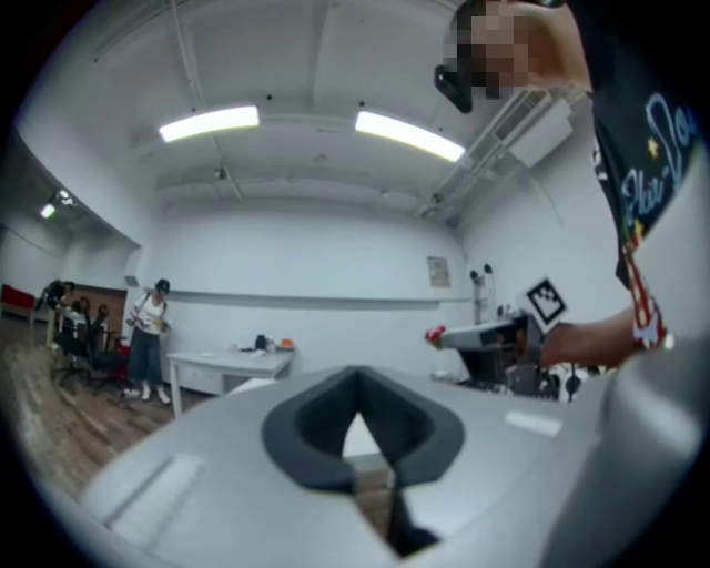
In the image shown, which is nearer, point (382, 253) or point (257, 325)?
point (257, 325)

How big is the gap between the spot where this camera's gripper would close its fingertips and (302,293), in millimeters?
2229

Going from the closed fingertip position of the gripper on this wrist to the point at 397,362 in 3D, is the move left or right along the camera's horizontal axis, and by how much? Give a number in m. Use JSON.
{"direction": "right", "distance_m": 0.606}

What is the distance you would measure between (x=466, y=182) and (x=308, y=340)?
339.4 centimetres

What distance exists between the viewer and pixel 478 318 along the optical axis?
2.49m

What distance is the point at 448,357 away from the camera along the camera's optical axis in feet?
8.17

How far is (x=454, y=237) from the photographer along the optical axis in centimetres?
309.4

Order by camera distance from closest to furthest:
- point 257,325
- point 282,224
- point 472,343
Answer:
point 472,343 < point 257,325 < point 282,224

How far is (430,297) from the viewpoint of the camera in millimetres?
2589

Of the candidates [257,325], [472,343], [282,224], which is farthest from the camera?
[282,224]

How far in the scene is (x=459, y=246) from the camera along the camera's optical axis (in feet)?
10.02

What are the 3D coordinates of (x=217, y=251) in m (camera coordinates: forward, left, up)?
(2.099, 2.105, 0.481)

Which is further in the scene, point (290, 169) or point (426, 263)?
point (426, 263)

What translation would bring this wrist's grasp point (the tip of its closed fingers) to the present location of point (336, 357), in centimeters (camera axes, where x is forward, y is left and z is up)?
(206.5, 27.9, -97.8)

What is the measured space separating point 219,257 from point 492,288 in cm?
425.8

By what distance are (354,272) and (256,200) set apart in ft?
6.89

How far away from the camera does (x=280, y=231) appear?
238.0 cm

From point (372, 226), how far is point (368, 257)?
23.13 inches

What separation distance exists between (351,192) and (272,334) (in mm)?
2476

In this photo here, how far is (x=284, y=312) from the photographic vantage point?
7.220 ft

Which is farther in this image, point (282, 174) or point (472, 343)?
point (282, 174)

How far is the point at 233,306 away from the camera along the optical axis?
6.772 ft

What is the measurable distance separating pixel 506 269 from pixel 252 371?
11.076ft

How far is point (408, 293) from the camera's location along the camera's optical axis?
2525 millimetres

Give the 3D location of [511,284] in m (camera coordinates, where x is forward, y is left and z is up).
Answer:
(1.971, -2.323, -0.026)

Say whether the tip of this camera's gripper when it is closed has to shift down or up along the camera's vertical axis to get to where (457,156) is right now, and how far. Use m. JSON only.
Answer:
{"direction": "up", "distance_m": 1.530}

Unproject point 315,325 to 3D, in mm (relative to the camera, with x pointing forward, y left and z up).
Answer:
(2237, 564, -592)
